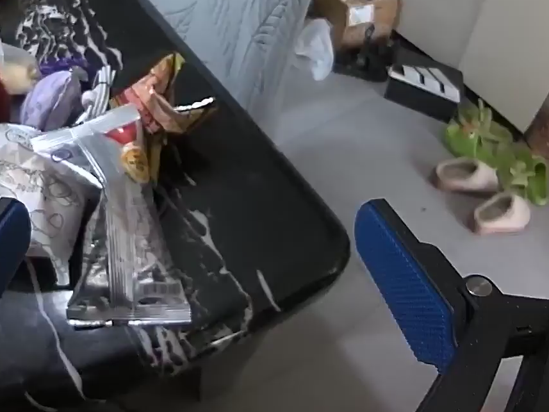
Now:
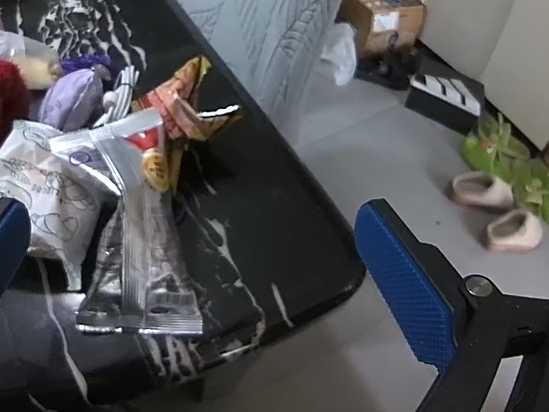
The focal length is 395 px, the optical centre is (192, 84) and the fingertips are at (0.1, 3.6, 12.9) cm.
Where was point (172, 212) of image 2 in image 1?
[154, 204]
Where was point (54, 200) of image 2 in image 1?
[39, 197]
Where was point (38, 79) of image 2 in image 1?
[18, 84]
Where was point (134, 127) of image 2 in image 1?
[112, 123]
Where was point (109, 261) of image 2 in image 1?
[95, 254]
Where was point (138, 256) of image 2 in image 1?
[123, 247]
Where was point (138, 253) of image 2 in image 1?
[122, 244]
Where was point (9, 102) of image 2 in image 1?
out of view
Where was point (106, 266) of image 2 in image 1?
[92, 259]
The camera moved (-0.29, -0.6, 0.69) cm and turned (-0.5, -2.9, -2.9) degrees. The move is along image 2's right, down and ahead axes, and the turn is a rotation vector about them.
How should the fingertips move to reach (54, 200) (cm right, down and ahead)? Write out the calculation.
Same point in image 1: (39, 197)
Lens distortion: large, but it mostly cancels out here
With the camera's turn undone = (39, 197) rotated by (0.5, 2.9, 2.9) degrees = (57, 184)
Shift in y = 184 - 200 = -16 px
Pixels from centre = 184 - 84 = 100 px
Depth = (focal length * move down - pixels from centre * move ahead) / shift = (395 * (-0.6) - 100 * 0.69) / (-16) = (-237 - 69) / (-16) = -306 / (-16) = 19.1 cm
Right of the camera: about -7.2 cm
Down from the camera: about 6.0 cm
From the fingertips = (right, down, depth) - fingertips = (-7.2, 6.0, 19.1) - (0.1, 3.6, 12.9) = (-7.3, 2.4, 6.2) cm
If I closed now, would that point be between the fingertips? no
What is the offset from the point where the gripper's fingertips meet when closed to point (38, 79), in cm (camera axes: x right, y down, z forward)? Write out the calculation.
Same point in image 1: (18, 84)
Lens distortion: too large to triangulate
Depth: about 32.1 cm
Right of the camera: about -13.2 cm
Down from the camera: about -0.4 cm
From the fingertips = (right, down, depth) - fingertips = (-13.2, -0.4, 32.1) - (0.1, 3.6, 12.9) = (-13.3, -4.0, 19.2) cm
If I closed now, would that point be between the fingertips? no
